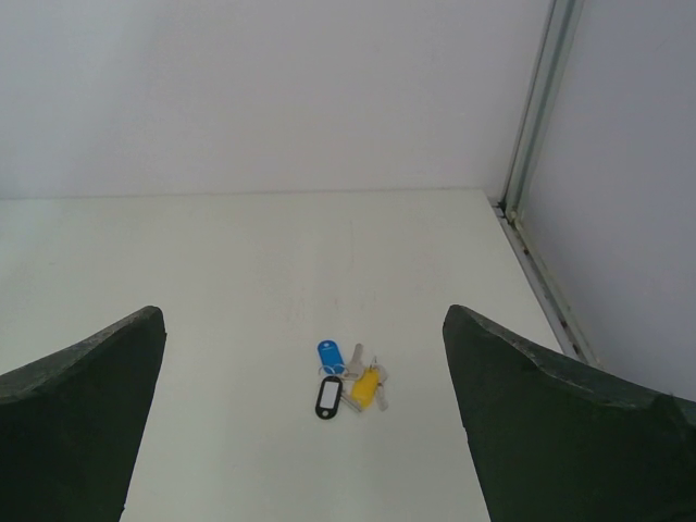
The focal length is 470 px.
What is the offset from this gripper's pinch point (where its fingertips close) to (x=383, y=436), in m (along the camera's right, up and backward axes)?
(0.047, -0.148, -0.295)

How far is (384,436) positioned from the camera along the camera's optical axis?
0.443 m

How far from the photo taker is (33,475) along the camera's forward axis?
0.238 ft

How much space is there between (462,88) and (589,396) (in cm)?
67.2

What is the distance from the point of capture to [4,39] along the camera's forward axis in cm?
60.0

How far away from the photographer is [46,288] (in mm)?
587

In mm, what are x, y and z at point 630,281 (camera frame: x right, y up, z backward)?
(289, -21, -505)

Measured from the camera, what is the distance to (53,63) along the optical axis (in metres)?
0.624

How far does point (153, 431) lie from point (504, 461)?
416mm

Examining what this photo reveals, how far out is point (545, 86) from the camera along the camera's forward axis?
0.665m

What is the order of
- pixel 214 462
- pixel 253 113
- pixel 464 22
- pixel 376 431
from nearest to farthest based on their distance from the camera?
pixel 214 462 < pixel 376 431 < pixel 464 22 < pixel 253 113

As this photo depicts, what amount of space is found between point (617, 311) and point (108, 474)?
546mm

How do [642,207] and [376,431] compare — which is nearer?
[376,431]

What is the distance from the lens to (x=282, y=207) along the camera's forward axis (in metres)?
0.742

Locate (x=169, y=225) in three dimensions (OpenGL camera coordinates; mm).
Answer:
(-277, 54, -700)

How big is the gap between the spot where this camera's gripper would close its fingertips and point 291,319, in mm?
414

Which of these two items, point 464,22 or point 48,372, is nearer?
point 48,372

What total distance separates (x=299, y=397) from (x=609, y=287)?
1.187ft

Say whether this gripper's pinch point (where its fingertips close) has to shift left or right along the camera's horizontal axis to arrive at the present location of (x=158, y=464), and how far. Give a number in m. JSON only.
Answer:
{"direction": "left", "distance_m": 0.159}

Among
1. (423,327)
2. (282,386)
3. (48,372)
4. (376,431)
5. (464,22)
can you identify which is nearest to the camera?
(48,372)

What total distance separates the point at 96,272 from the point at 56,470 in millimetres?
610

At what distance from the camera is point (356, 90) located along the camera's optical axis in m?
0.678

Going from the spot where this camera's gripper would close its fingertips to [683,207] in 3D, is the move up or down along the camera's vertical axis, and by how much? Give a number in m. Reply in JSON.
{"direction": "up", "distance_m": 0.065}

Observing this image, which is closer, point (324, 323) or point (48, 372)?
point (48, 372)

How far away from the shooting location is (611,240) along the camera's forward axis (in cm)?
53.6

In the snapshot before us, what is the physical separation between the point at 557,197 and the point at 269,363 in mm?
443

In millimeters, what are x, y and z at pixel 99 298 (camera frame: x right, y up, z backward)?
(-320, -48, -574)
